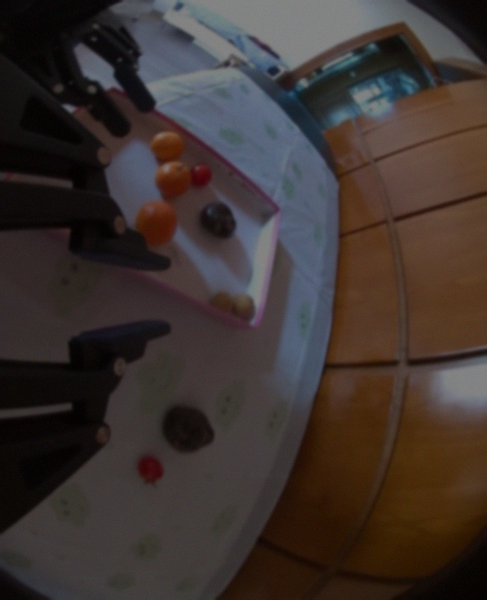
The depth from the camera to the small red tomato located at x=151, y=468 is 16.3 centimeters.
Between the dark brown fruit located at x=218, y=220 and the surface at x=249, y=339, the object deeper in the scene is the surface at x=249, y=339.
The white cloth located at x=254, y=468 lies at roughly 25.5 centimeters from the camera.
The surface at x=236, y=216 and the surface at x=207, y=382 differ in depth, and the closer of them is the surface at x=207, y=382.
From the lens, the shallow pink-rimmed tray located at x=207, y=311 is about 23.1 centimeters away.
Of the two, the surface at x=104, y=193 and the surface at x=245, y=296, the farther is the surface at x=245, y=296.
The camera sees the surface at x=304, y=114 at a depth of 69.6 centimeters.
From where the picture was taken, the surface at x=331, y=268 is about 47.1 centimeters away.
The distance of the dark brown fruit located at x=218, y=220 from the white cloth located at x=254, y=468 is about 32.7 centimeters.
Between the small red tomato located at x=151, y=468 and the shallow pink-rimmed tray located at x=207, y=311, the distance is 16.9 centimeters.
